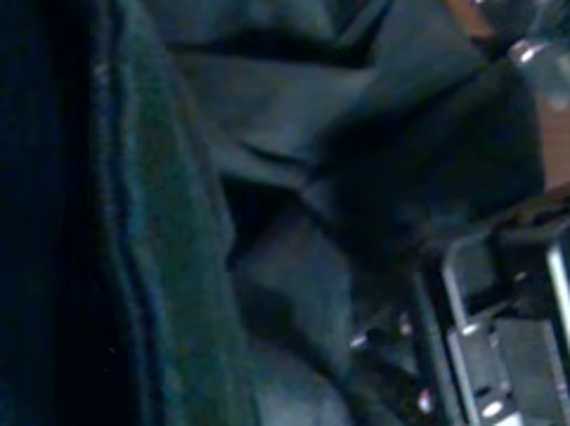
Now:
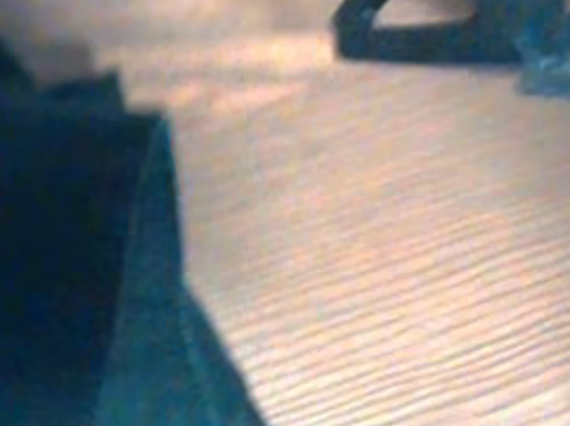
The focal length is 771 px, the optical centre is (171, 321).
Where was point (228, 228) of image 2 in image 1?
out of view
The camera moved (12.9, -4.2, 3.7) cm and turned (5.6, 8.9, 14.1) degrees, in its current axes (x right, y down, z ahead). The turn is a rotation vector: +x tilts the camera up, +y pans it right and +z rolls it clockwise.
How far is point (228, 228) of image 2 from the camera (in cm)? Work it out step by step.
Same point in image 1: out of view, so can't triangulate
Estimated depth: about 30.0 cm
